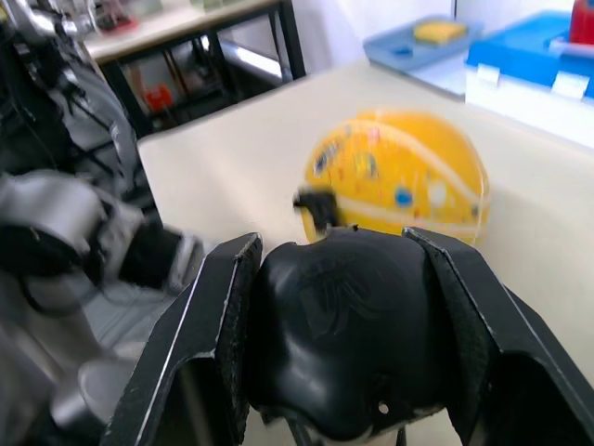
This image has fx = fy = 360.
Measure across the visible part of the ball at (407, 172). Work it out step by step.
Physical size ≈ 15.2 cm
Opposite edges: (309, 157), (488, 185)
Size in pixels = √((488 - 309)² + (185 - 157)²) = 181 px
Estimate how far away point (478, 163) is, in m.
0.30
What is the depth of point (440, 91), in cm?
66.6
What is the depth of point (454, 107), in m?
0.62
